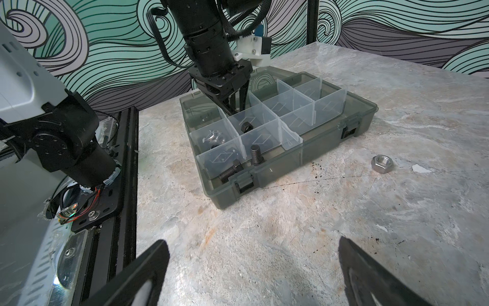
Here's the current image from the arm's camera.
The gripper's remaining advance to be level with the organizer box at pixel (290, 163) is 0.16 m.
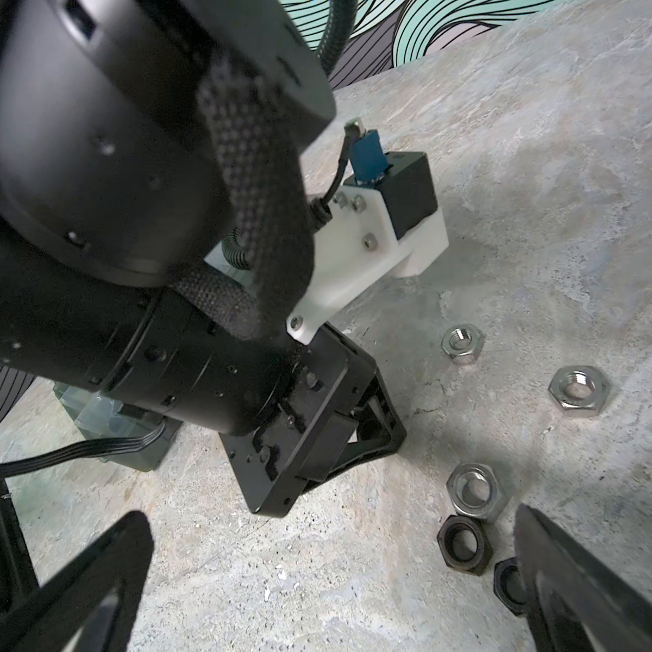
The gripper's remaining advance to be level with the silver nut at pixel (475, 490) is 0.07 m.
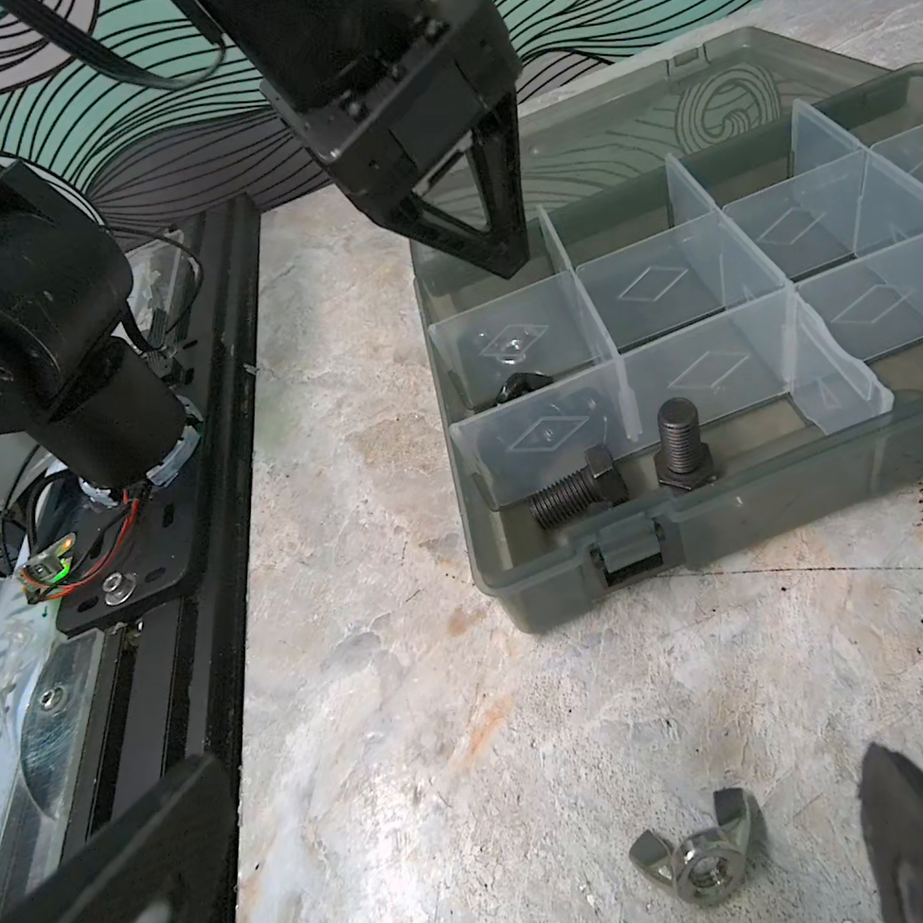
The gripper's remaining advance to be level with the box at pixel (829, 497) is 0.14 m.
